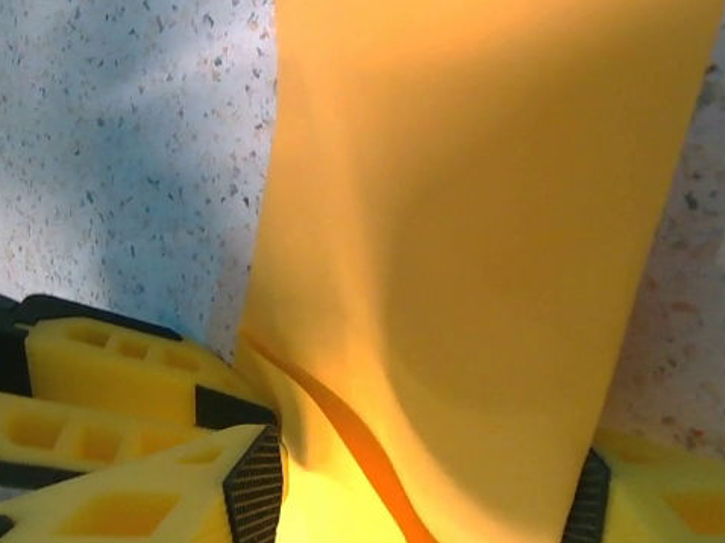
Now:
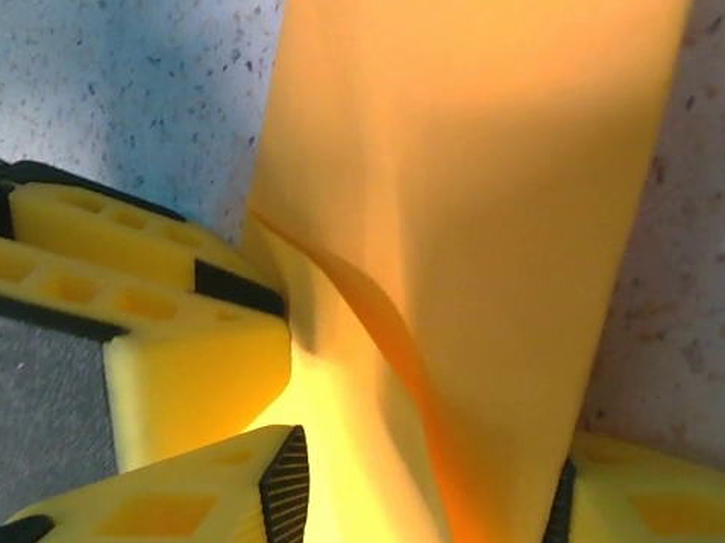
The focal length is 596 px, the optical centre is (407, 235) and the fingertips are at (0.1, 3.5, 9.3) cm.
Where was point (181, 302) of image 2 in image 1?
[186, 437]
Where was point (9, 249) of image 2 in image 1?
[38, 410]
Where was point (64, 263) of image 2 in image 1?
[86, 416]
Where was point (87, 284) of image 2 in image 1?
[109, 437]
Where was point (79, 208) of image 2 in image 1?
[87, 344]
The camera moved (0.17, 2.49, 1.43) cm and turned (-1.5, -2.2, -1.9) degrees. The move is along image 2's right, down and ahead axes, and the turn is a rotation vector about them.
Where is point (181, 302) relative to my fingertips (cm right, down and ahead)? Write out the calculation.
In image 1: (186, 437)
Lens distortion: small
Corrected for the turn = (186, 437) rotated by (1.5, 2.2, 1.9) degrees = (207, 410)
Disparity in y = 410 − 302 = 108 px
Pixels from centre = 410 − 235 = 175 px
Depth = (focal length × move down − pixels from centre × move ahead) / disparity = (596 × 2.49 − 175 × 1.43) / 108 = (1484.04 − 250.25) / 108 = 1233.79 / 108 = 11.4 cm
Right of the camera = (x − centre x) × depth / focal length = (181 − 407) × 11.4 / 596 = -4.3 cm
Down from the camera = (y − centre y) × depth / focal length = (302 − 235) × 11.4 / 596 = 1.3 cm
From the fingertips = (right, down, depth) − fingertips = (-4.3, 1.3, 11.4) − (0.1, 3.5, 9.3) = (-4.4, -2.2, 2.1) cm
Would closing now pinch that exact spot? no
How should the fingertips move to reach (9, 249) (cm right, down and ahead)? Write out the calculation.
In image 1: (38, 410)
Lens distortion: small
Corrected for the turn = (38, 410) rotated by (1.5, 2.2, 1.9) degrees = (66, 378)
Disparity in y = 378 − 249 = 129 px
Pixels from centre = 378 − 235 = 143 px
Depth = (focal length × move down − pixels from centre × move ahead) / disparity = (596 × 2.49 − 143 × 1.43) / 129 = (1484.04 − 204.49) / 129 = 1279.55 / 129 = 9.9 cm
Right of the camera = (x − centre x) × depth / focal length = (9 − 407) × 9.9 / 596 = -6.6 cm
Down from the camera = (y − centre y) × depth / focal length = (249 − 235) × 9.9 / 596 = 0.2 cm
From the fingertips = (right, down, depth) − fingertips = (-6.6, 0.2, 9.9) − (0.1, 3.5, 9.3) = (-6.7, -3.3, 0.6) cm
Would closing now pinch that exact spot? no
